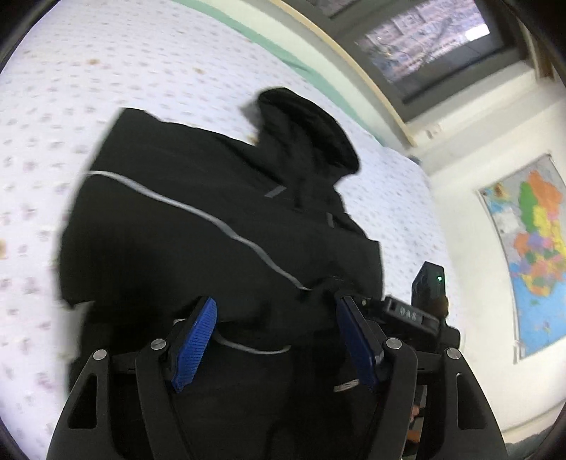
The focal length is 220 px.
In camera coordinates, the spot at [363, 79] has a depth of 0.658 m.
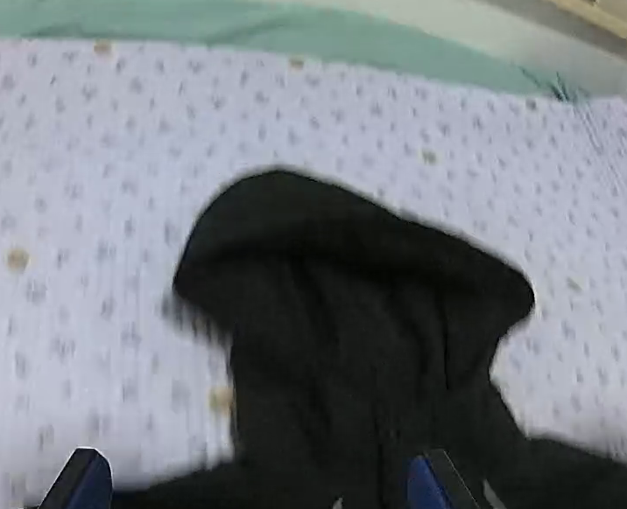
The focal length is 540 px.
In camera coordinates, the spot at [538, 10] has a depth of 0.820 m.
